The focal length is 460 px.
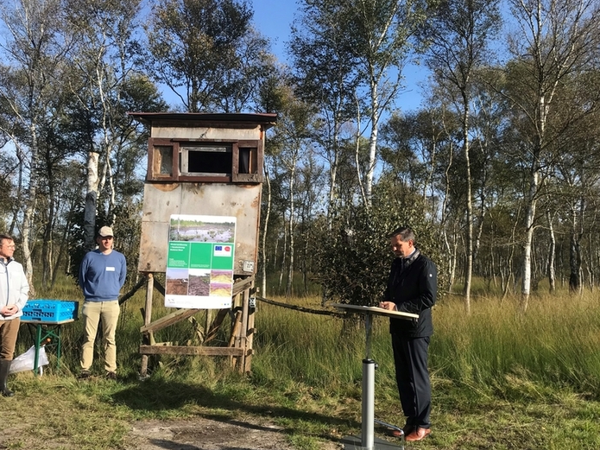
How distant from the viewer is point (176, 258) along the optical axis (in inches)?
242

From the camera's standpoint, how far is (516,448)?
392cm

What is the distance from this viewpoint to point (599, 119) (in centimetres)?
1181

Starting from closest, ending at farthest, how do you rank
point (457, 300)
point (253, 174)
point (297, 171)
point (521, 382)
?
point (521, 382)
point (253, 174)
point (457, 300)
point (297, 171)

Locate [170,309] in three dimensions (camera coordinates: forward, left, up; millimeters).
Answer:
(10349, 2915, -1907)

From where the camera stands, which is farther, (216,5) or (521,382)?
(216,5)

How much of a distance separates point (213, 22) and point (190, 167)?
42.1 feet

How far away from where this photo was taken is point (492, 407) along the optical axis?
16.3 ft

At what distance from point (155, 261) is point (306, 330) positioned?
9.23 feet

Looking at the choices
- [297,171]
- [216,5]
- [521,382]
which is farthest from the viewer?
[297,171]

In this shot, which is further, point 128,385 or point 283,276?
point 283,276

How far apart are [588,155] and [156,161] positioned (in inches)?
608

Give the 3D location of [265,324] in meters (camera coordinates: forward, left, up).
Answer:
(8.70, 0.65, -1.89)

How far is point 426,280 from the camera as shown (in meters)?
4.03

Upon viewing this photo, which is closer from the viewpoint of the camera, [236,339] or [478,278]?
[236,339]

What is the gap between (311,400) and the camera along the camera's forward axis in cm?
541

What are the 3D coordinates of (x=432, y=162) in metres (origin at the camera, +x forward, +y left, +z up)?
(25.32, -7.36, 3.44)

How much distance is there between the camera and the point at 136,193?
95.0 feet

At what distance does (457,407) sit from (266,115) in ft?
14.3

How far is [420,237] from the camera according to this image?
8.14 metres

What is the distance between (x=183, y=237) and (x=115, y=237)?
1061 cm

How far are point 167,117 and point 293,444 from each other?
4630mm

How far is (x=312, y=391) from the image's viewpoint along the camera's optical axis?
5.67m
